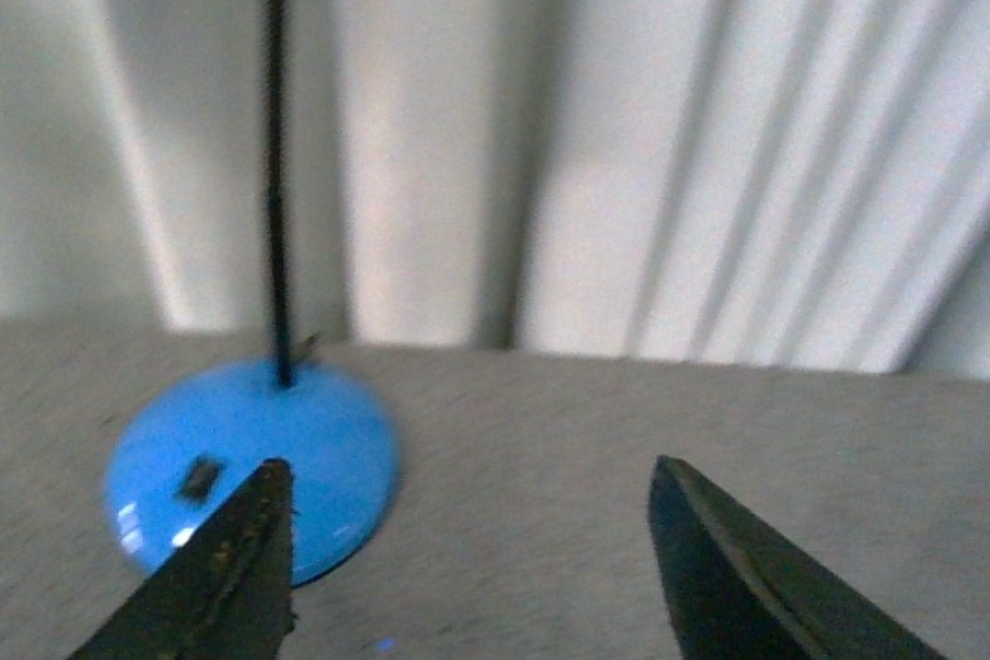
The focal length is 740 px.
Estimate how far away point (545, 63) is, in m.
0.35
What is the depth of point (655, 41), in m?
0.30
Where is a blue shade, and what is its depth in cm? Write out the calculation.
Pixel: (230, 416)
Endpoints: (113, 459), (396, 480)
Size in the image = √((396 - 113)² + (480 - 459)²) = 284 px
Actual size ≈ 14.0 cm
Depth = focal length × actual size / size in the image = 740 × 14.0 / 284 = 36.5 cm
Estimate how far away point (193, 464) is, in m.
0.33
